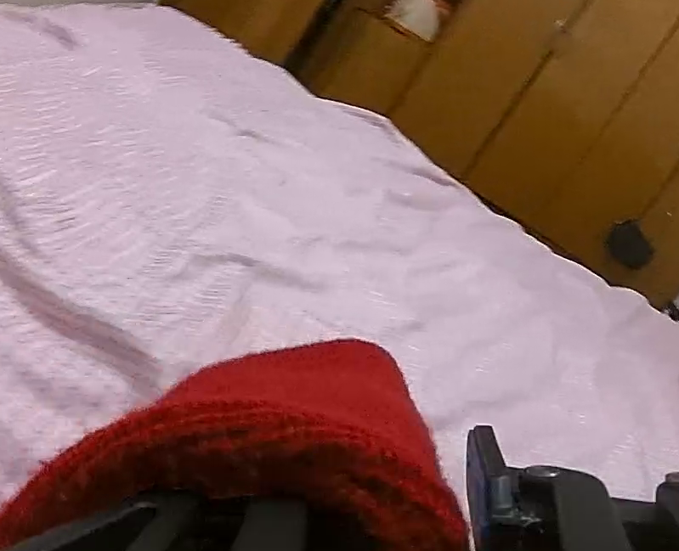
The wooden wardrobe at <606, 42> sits 247 cm from the camera.
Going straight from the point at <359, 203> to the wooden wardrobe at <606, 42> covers 214 cm.
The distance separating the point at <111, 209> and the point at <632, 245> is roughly 269 cm.
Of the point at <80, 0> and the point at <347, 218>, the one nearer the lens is the point at <347, 218>.
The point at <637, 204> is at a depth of 270 cm.
